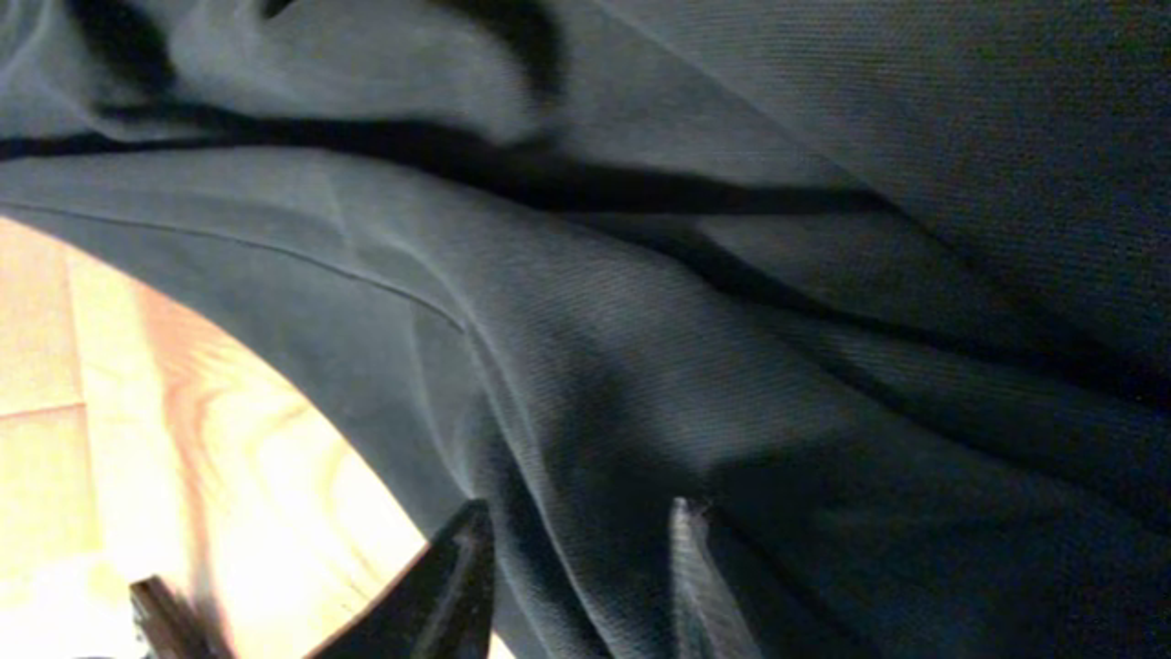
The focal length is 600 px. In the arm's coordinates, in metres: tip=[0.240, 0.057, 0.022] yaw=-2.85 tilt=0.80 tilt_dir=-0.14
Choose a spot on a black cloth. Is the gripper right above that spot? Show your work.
Black cloth: pixel (769, 367)
Where the gripper would land: (623, 522)
Gap right in the image ≈ 0.021 m
Gap up in the image ≈ 0.029 m
Image right, in the arm's axes = (cos(yaw), sin(yaw)) = (cos(-2.85), sin(-2.85)) = (-0.958, -0.287)
Image up, in the arm's axes = (-sin(yaw), cos(yaw)) = (0.287, -0.958)
Move = gap right × image right + gap up × image up = 0.021 × (-0.958, -0.287) + 0.029 × (0.287, -0.958) = (-0.012, -0.034) m
Target = tip + move = (0.240, 0.057) + (-0.012, -0.034) = (0.228, 0.023) m
Length of the move = √((-0.012)² + (-0.034)²) = 0.036 m
Lined up (within 0.02 m)? 0.036 ≥ 0.02, so no
